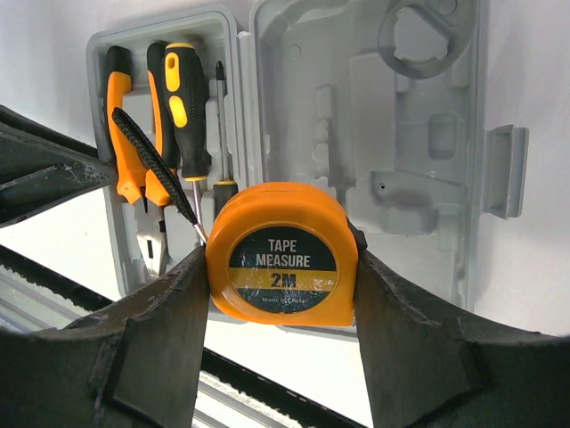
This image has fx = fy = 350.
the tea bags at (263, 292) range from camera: Tea bags not visible.
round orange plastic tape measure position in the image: (282, 254)
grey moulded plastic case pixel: (374, 133)
